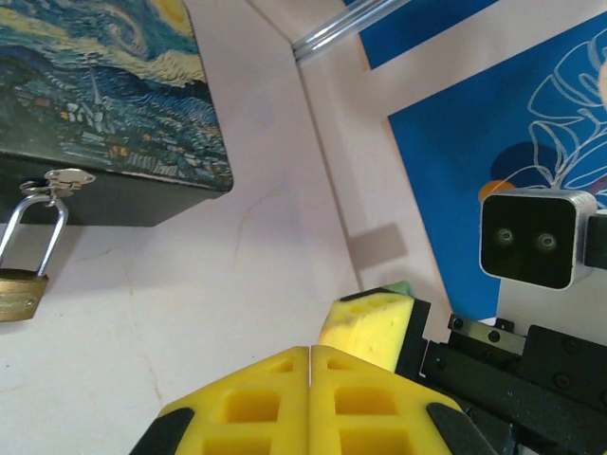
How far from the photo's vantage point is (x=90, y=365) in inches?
9.25

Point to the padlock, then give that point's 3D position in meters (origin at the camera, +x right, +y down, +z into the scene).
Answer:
(19, 289), at (-0.150, 0.033, 0.195)

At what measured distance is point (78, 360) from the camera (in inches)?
9.03

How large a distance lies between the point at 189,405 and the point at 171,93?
0.240 m

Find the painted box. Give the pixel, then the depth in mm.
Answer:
(105,85), 210 mm

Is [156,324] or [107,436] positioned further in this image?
[156,324]

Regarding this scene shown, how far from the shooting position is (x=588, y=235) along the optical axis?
0.155 metres

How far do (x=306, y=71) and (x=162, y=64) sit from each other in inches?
25.49

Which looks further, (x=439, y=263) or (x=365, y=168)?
(x=365, y=168)

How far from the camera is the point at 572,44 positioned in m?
0.612

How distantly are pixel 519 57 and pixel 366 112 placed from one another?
0.933 feet

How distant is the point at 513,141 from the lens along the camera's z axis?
25.12 inches

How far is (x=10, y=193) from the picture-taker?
0.616 ft

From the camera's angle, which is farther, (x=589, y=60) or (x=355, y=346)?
(x=589, y=60)

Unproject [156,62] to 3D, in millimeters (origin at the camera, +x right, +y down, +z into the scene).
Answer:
(-102, -113, 254)

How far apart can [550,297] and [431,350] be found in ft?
0.210

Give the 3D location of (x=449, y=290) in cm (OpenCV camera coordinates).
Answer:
(25.8, 11.3, 66.1)

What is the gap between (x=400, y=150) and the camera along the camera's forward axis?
73.1 cm

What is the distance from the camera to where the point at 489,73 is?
668 mm
